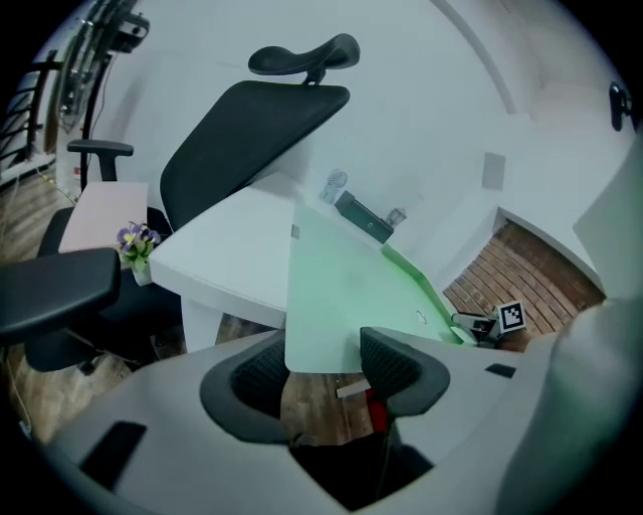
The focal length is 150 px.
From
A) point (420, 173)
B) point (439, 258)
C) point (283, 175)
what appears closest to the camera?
point (283, 175)

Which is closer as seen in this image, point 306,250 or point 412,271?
point 306,250

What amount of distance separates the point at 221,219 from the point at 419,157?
81.5cm

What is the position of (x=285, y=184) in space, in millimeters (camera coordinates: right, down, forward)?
(-108, -210, 419)

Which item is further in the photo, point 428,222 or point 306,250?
point 428,222

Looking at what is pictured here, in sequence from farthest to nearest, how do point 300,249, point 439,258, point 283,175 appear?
point 439,258
point 283,175
point 300,249

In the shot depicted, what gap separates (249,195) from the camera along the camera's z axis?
0.691ft

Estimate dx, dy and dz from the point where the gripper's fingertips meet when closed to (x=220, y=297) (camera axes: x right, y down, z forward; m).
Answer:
(-0.088, -0.021, -0.006)

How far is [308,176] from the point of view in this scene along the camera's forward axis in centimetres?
57.2

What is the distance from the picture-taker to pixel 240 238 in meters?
0.136

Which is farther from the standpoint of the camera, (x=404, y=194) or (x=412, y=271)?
(x=404, y=194)

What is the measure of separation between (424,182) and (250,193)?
792 millimetres

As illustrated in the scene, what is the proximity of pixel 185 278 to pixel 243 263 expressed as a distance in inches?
1.97

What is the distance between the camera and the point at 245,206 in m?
0.174

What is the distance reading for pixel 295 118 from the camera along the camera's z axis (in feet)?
0.611

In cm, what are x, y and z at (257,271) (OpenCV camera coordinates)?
(-5.6, 1.4, 12.4)

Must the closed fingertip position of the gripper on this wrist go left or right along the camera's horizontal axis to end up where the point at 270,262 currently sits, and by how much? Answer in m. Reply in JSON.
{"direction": "left", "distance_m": 0.056}

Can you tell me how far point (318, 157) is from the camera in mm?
535

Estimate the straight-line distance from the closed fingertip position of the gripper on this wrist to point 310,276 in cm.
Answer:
5.4

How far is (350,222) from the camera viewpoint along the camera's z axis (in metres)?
0.543

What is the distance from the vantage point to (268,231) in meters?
0.162

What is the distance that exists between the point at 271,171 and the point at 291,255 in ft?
1.758

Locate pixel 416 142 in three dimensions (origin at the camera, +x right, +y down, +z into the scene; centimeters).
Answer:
(42.2, -50.8, 52.3)

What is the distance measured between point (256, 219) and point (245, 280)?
0.082 meters

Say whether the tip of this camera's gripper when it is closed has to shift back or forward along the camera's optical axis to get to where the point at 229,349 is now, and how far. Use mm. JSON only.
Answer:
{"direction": "back", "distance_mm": 37}

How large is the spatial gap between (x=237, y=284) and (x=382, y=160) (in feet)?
2.311

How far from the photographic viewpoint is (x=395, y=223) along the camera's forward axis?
680 mm
